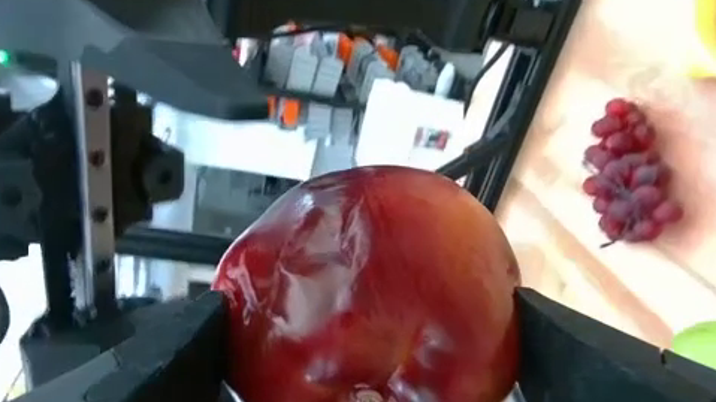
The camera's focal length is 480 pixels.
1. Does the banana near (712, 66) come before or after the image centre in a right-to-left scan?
before
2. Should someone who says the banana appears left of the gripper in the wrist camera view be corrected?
yes
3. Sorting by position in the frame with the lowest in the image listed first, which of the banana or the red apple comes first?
the red apple
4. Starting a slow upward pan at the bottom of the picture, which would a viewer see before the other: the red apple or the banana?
the red apple
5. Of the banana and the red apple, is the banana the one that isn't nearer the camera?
yes
